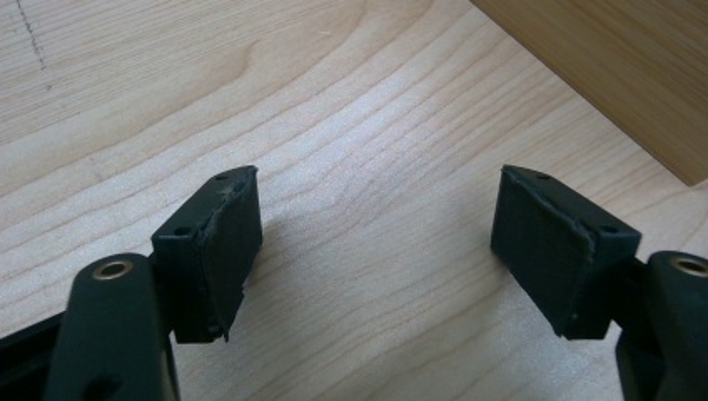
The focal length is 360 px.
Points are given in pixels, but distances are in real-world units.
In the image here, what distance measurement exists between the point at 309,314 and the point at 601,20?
122mm

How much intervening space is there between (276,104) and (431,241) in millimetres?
70

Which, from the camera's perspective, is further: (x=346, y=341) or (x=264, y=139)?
(x=264, y=139)

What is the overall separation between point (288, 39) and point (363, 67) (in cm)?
3.2

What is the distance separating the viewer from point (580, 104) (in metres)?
0.127

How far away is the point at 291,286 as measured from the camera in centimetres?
9.9

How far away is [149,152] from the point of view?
11.6 centimetres

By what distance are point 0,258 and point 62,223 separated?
0.055 ft

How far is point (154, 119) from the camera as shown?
12.2 cm

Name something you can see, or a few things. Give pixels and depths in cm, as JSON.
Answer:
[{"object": "box wall", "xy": [616, 76], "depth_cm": 11.4}]

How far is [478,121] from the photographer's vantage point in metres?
0.123

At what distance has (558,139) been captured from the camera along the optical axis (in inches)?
4.74

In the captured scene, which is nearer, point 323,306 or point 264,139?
point 323,306

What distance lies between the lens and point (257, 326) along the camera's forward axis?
9.4cm

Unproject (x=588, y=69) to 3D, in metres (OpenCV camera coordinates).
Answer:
(0.078, -0.044, 0.120)

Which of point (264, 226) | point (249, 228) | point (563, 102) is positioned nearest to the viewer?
point (249, 228)

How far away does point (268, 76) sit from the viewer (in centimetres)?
13.1

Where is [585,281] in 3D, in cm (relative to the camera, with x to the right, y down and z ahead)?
(4.3, 1.5, 6.6)
